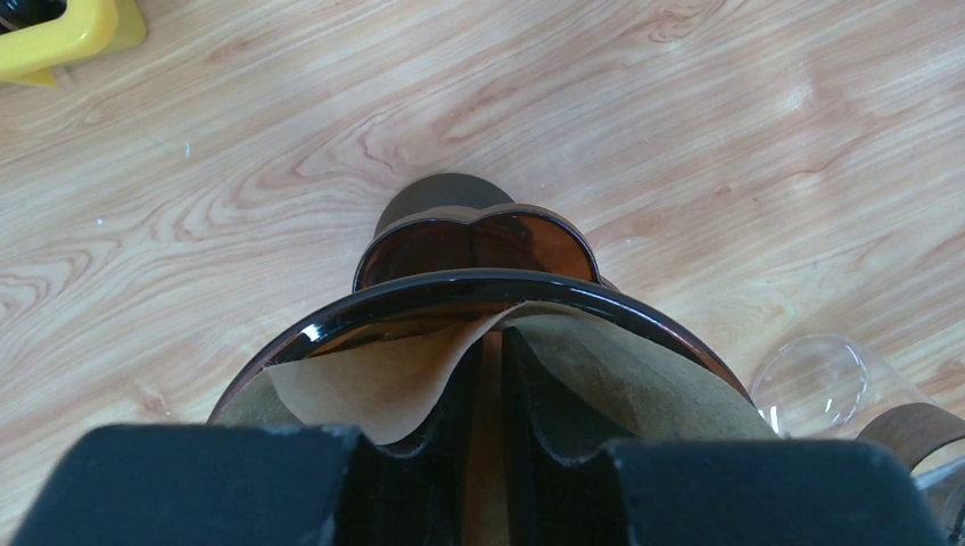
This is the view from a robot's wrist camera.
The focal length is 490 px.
the yellow tray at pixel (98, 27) depth along approach from the jaw tips (centimeters): 11.7
the yellow tray horizontal side vs hand: left
